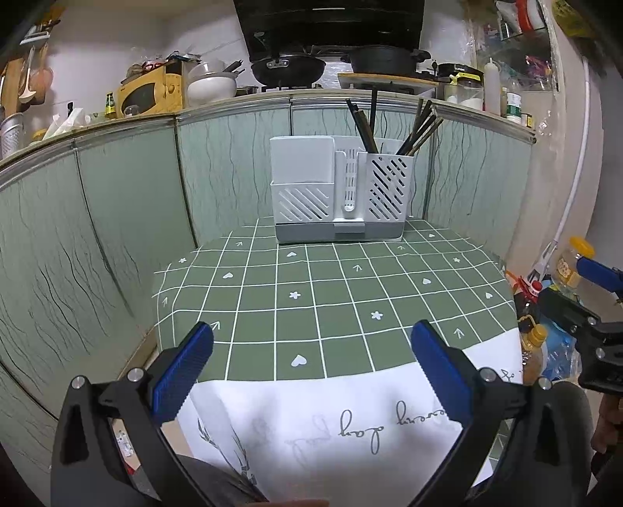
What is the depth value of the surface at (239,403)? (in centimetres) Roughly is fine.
18 cm

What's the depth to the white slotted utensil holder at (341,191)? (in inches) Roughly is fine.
15 in

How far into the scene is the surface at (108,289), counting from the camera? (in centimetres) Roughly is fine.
50 cm

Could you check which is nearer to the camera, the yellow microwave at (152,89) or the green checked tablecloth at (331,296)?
the green checked tablecloth

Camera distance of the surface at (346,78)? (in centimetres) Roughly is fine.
73 cm

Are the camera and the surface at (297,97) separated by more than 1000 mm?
no

